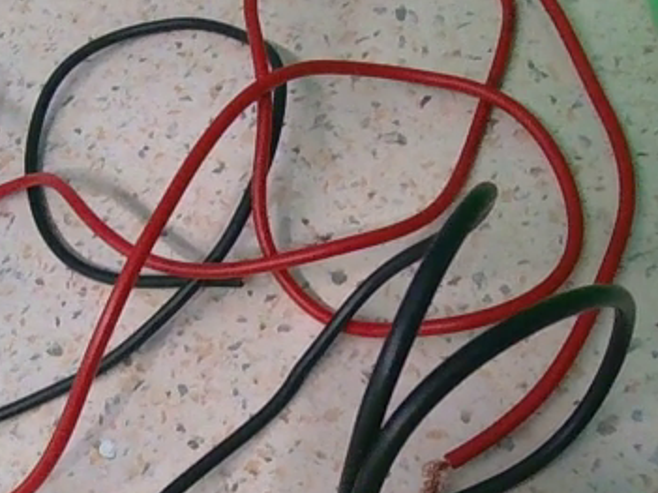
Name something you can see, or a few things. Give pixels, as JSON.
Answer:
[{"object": "looped black cable", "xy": [456, 368]}]

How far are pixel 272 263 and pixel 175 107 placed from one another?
67mm

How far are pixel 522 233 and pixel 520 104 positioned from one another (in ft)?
0.100

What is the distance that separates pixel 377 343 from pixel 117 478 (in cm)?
6.2

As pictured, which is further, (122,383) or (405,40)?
(405,40)

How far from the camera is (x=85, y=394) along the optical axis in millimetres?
151

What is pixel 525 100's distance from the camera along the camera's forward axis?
6.59 inches

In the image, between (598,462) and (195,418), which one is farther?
(195,418)

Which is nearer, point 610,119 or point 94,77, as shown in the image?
point 610,119

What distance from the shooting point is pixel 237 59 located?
0.201 meters

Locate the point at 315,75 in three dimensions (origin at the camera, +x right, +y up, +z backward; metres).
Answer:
(-0.003, 0.043, -0.189)

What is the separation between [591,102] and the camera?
0.532ft

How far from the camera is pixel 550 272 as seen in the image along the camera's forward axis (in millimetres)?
147

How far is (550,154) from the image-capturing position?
156 mm

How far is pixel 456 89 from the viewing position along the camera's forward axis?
0.169m

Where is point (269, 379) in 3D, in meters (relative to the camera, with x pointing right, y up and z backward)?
(-0.013, -0.028, -0.154)

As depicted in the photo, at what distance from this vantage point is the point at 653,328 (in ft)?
0.445

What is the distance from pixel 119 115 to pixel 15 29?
0.061 metres
